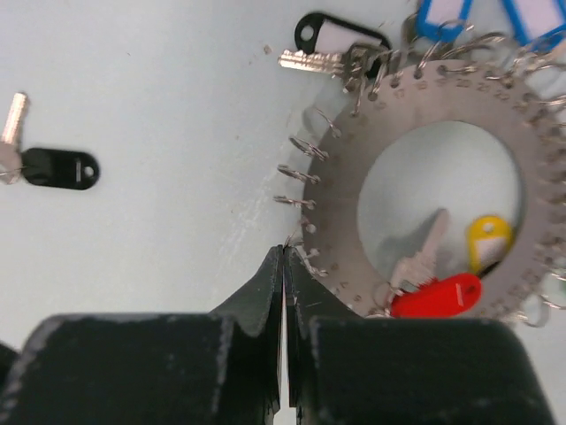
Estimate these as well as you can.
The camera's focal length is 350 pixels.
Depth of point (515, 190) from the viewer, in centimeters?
17.8 cm

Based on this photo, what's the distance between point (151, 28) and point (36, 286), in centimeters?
17.7 cm

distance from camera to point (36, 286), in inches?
8.8 in

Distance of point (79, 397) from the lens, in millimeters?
30 mm

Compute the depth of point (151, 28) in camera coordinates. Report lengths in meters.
0.180 m

